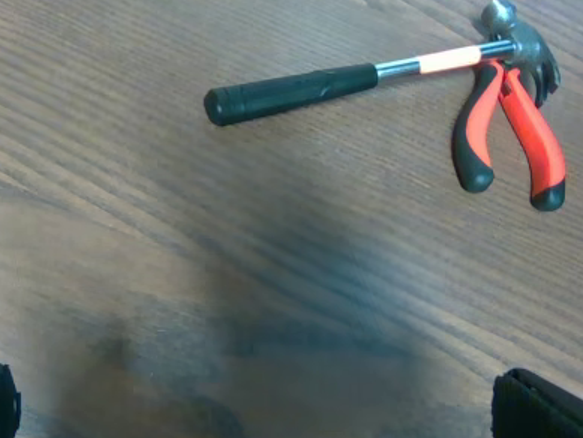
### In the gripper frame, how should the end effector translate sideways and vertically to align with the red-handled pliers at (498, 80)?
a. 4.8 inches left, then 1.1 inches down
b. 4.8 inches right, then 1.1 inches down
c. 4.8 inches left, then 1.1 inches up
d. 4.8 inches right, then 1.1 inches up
d

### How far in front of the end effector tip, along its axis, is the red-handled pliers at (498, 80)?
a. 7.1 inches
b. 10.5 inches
a

